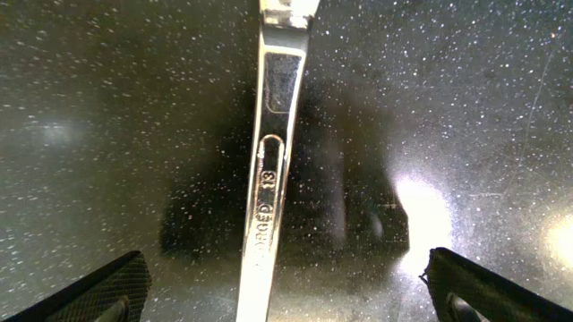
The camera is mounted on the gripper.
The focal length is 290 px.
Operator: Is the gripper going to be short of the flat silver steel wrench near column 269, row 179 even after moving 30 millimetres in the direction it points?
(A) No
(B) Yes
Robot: A
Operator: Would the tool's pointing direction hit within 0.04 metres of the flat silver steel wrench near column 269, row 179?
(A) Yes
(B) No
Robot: A
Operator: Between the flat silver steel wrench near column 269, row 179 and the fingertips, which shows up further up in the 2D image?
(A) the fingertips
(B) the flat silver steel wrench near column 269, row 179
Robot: B
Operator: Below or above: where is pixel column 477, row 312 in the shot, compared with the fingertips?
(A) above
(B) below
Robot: B
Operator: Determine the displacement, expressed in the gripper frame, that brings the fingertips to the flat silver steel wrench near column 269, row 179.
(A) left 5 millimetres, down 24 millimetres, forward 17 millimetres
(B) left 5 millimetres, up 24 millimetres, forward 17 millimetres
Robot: B
